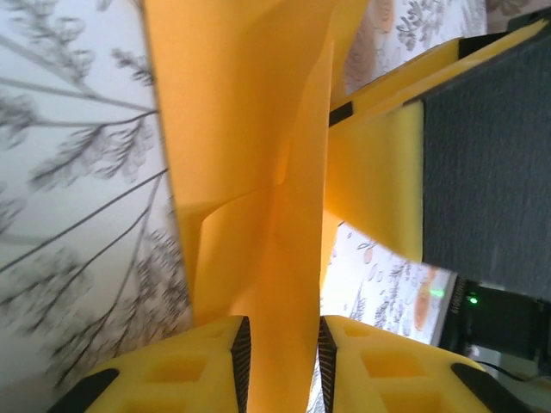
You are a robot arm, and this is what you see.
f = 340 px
Prompt: Is the orange-yellow paper at 244,68 sitting left or right of the fingertips? Reply in plain English.
Response: Looks like left.

